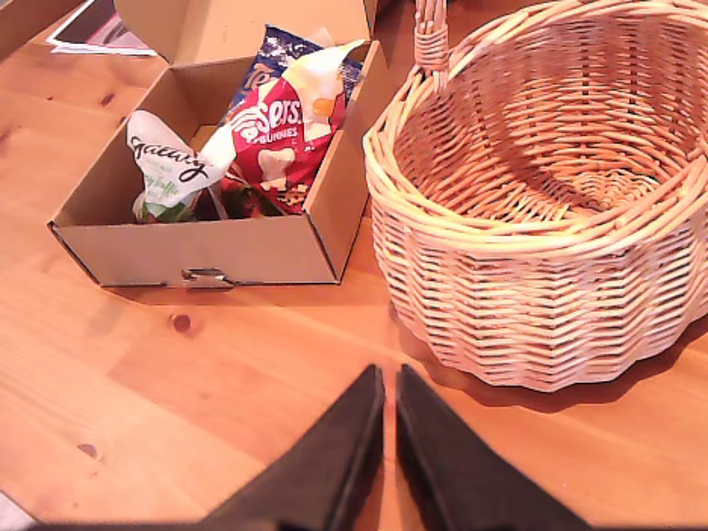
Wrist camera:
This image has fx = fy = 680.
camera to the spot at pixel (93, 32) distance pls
857 mm.
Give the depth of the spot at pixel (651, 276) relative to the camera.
281 mm.
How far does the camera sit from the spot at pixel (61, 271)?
546 mm.
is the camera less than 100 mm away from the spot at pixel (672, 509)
No.
